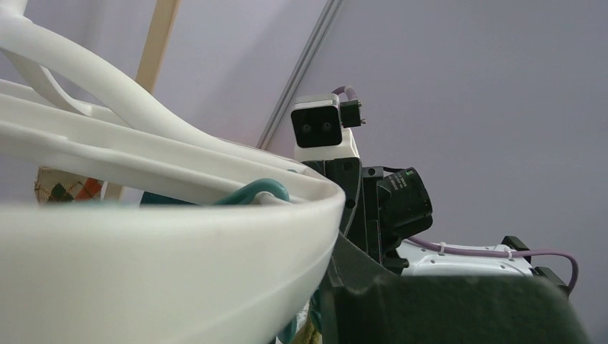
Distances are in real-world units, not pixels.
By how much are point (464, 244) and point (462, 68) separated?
442 millimetres

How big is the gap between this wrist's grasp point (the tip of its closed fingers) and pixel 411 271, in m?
0.262

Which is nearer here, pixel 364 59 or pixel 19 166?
pixel 19 166

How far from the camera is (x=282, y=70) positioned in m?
0.910

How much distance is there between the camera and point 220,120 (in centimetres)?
82.5

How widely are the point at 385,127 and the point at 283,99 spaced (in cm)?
33.7

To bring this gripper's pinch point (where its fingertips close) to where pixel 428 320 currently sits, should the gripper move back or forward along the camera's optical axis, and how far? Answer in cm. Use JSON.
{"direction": "back", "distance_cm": 11.8}

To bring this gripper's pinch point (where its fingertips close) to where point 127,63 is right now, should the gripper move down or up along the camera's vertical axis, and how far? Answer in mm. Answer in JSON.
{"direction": "up", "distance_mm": 215}

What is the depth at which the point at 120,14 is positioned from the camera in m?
0.487

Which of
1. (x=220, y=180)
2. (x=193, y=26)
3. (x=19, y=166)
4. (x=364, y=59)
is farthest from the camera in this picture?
(x=364, y=59)

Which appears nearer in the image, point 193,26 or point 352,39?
point 193,26

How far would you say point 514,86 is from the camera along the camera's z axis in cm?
71.0

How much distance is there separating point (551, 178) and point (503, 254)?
0.430m

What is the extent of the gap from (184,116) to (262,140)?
0.352 m

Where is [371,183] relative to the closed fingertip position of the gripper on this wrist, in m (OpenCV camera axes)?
(0.059, -0.011, 0.118)

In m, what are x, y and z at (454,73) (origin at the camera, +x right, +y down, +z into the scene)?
(0.374, -0.255, 0.767)

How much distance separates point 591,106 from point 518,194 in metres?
0.231

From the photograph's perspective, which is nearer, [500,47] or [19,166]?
[19,166]

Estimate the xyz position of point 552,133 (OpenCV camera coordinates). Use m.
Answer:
(0.553, -0.093, 0.682)

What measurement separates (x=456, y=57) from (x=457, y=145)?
21.9 centimetres

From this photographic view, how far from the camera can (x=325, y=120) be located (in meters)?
0.265

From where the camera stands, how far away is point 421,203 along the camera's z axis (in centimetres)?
32.1

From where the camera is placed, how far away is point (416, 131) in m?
0.823

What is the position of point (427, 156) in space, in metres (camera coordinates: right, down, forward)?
(0.323, -0.049, 0.813)

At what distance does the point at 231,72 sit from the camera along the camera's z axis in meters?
0.753

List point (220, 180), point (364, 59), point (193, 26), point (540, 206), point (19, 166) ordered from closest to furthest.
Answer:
point (220, 180), point (19, 166), point (193, 26), point (540, 206), point (364, 59)

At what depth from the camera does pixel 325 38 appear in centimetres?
92.5
